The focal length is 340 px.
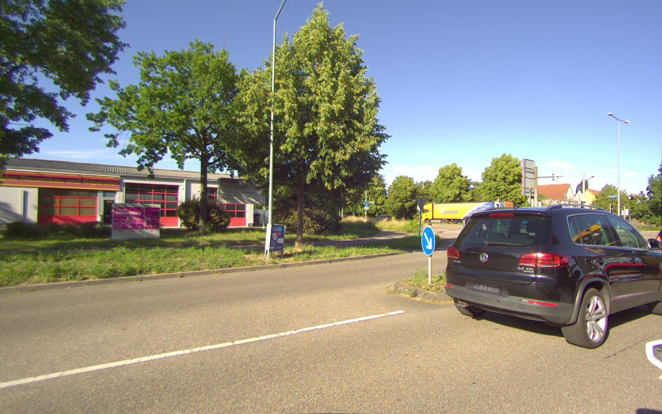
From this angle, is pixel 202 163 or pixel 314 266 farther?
pixel 202 163

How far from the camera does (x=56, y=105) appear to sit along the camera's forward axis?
31.0 feet

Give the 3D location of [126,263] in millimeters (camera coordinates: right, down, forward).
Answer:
(-5415, 1341, 8851)

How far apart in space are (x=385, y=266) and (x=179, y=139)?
1297 cm

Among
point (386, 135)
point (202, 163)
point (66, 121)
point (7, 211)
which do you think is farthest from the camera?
point (7, 211)

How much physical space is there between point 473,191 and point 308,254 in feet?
229

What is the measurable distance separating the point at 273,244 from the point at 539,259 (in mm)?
8959

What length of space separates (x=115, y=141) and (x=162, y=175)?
38.4 ft

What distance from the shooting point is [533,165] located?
3303 cm

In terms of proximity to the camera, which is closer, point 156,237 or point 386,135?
point 386,135

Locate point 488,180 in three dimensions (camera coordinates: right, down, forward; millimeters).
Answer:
(28546, -5035, 62377)

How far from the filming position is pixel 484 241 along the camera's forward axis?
14.3 ft

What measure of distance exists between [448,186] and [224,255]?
207ft

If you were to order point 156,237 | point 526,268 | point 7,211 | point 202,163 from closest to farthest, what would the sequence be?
point 526,268
point 156,237
point 202,163
point 7,211

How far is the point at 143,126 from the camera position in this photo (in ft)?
52.8

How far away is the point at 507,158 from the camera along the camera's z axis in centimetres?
6176

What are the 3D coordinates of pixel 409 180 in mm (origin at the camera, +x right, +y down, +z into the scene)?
(17906, -6536, 79941)

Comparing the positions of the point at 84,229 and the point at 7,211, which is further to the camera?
the point at 7,211

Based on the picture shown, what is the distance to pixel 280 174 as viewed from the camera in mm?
13505

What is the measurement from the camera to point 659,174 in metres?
66.6

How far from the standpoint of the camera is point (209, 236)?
17268 mm

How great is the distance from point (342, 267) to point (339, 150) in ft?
13.4

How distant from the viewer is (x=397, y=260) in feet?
38.8
